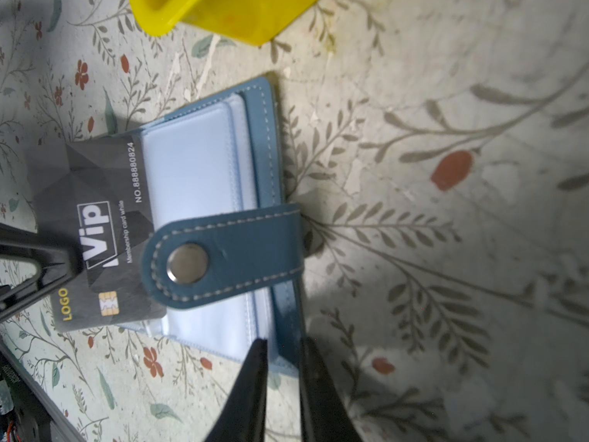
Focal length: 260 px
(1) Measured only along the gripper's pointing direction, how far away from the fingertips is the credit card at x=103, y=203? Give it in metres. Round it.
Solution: Looks like 0.05 metres.
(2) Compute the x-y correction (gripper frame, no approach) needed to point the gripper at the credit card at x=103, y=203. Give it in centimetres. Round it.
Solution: Shift 9 centimetres to the left and 3 centimetres up.
